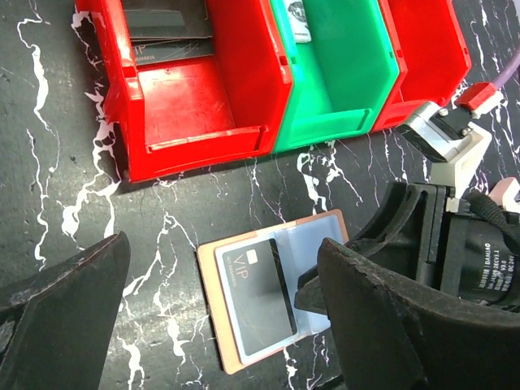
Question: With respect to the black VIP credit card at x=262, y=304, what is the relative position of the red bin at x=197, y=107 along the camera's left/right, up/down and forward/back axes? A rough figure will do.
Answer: Left 5 centimetres, up 17 centimetres, forward 1 centimetre.

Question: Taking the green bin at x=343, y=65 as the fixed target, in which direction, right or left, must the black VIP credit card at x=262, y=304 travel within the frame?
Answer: Right.

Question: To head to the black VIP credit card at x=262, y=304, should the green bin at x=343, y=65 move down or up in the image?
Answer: Down.

